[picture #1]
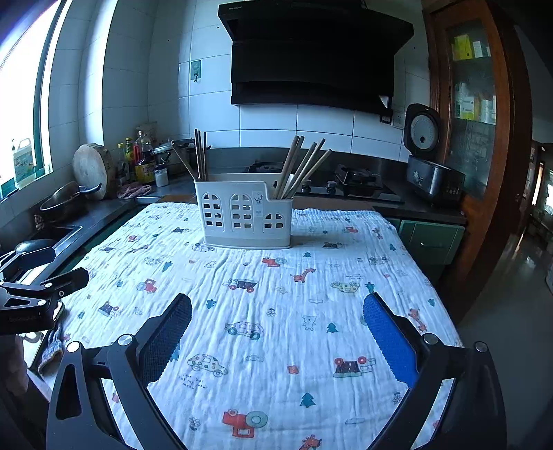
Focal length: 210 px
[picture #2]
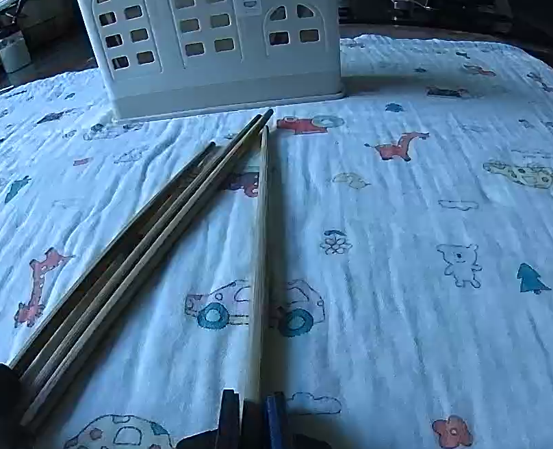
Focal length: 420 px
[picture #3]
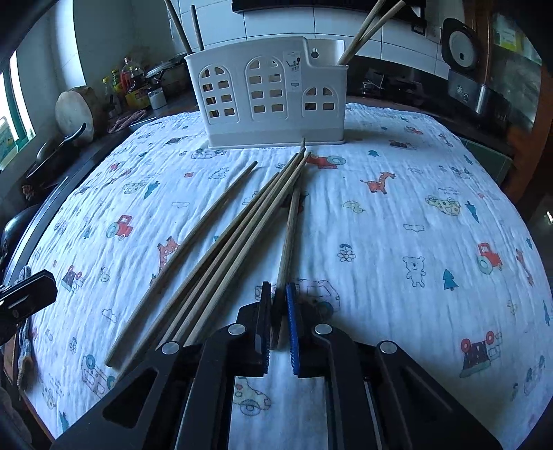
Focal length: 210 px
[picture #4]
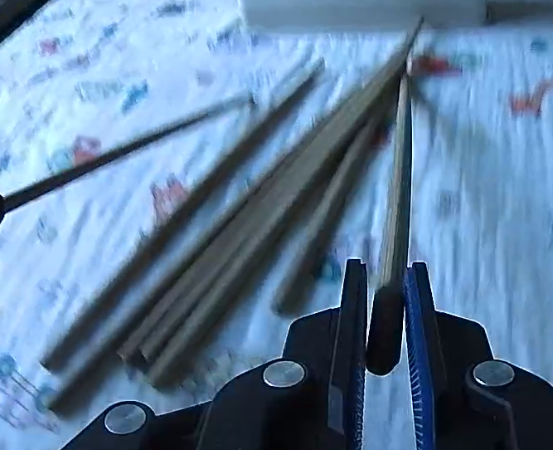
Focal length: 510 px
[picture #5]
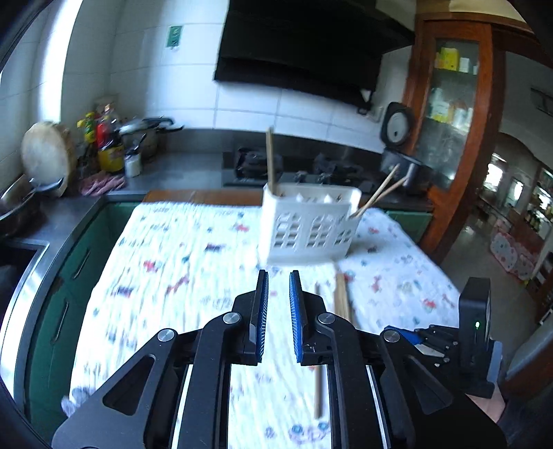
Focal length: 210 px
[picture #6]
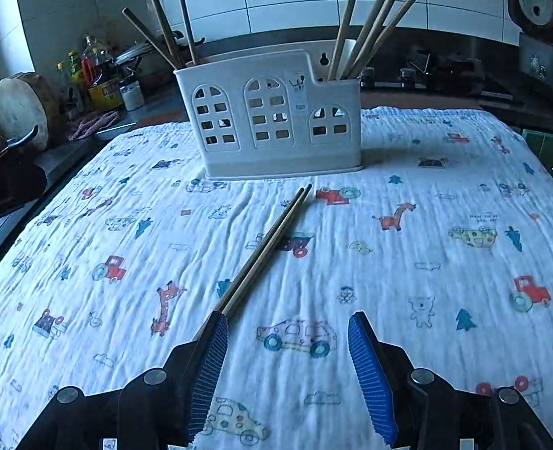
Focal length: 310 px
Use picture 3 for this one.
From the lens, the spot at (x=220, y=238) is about 16 cm away.
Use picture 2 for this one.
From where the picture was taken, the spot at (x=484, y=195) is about 21 cm away.
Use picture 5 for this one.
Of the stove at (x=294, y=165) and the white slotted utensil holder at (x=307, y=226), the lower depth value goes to the white slotted utensil holder.
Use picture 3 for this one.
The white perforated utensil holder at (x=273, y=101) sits 21 cm from the camera.
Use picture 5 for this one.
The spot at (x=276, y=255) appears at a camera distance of 39 cm.
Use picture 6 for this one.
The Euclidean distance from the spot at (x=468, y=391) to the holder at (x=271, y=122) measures 30 cm.
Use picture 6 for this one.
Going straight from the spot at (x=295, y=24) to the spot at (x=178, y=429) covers 119 cm.
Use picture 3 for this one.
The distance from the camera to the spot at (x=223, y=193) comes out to 19 cm.
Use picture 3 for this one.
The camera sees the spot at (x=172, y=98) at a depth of 71 cm.
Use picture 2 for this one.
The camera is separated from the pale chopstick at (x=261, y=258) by 17 cm.
